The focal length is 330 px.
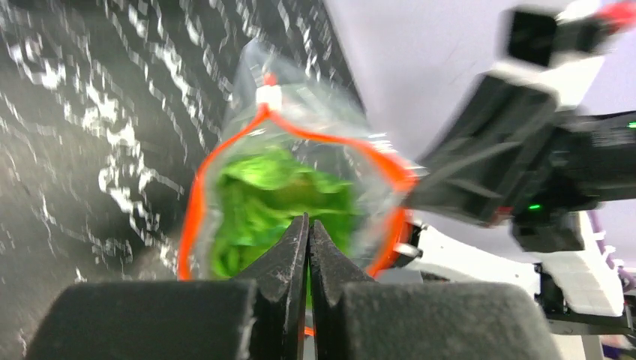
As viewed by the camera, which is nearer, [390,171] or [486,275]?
[390,171]

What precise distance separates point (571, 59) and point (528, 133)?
5.9cm

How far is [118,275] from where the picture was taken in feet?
1.091

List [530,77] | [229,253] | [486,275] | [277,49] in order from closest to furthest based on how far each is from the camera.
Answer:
[229,253]
[530,77]
[486,275]
[277,49]

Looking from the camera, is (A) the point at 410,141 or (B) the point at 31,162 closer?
(B) the point at 31,162

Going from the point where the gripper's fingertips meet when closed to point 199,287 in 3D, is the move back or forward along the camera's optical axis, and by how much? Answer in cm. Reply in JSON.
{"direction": "back", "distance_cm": 11.5}

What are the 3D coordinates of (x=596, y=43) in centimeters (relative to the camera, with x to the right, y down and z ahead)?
(18.3, -9.0, 20.7)

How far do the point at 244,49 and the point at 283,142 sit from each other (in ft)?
1.126

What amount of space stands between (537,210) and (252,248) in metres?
0.277

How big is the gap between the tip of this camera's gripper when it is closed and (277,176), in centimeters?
6.0

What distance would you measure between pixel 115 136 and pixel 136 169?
4.2 cm

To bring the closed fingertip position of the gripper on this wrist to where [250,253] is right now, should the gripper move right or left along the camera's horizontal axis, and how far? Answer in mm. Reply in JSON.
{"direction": "left", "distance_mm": 35}

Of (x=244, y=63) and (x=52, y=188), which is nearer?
(x=52, y=188)

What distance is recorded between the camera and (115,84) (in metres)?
0.353

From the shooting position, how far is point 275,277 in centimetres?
7.9

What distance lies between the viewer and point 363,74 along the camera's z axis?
0.736m

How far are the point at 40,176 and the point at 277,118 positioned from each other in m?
0.246

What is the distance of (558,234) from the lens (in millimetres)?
307

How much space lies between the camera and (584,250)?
0.339 metres

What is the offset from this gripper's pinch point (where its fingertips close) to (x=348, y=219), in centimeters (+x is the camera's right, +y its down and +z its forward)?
(2.5, 0.4, 5.8)

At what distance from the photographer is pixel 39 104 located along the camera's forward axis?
30.2 centimetres

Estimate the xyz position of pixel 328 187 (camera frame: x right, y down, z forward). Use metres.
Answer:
(0.010, 0.003, 0.202)

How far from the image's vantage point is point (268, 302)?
1.68 inches

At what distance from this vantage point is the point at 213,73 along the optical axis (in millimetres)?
448

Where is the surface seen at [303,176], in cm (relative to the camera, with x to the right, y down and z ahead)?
(-0.5, -0.4, 20.2)

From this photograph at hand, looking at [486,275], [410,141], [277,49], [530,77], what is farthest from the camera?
[410,141]

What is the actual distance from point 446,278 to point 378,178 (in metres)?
0.385
